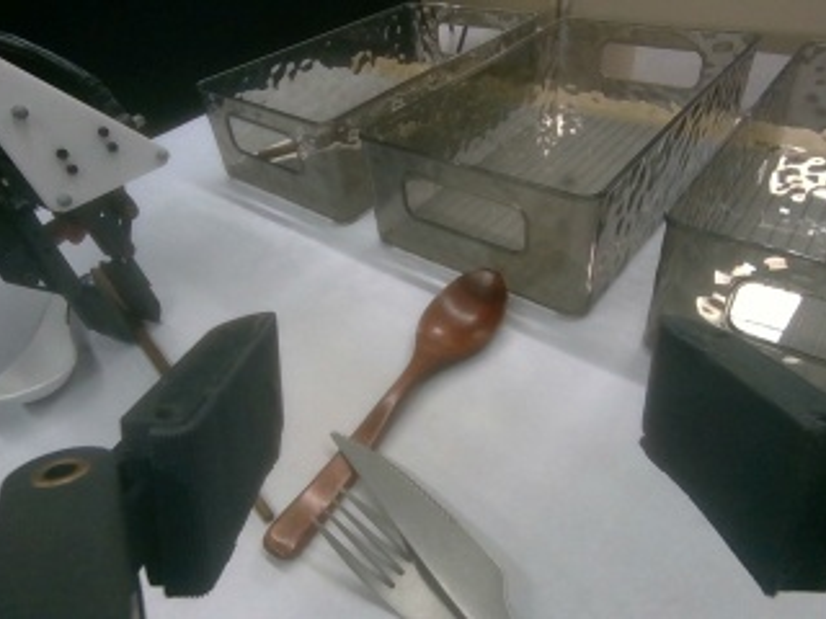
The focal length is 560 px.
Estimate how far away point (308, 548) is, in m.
0.226
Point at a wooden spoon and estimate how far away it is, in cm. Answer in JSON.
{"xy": [463, 313], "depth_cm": 29.4}
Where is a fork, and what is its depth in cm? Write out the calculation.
Pixel: (378, 553)
Edge pixels: (366, 583), (407, 547)
Size in pixels = sqrt((407 - 366)**2 + (583 - 547)**2) = 55 px
True size ~ 2.0 cm
Depth = focal length * true size / size in pixels = 560 * 2.0 / 55 = 20.4 cm
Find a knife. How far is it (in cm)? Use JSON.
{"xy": [460, 566], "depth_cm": 20.6}
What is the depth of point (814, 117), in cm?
39.3
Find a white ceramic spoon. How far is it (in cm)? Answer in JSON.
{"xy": [42, 367], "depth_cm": 31.5}
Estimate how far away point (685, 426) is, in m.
0.091
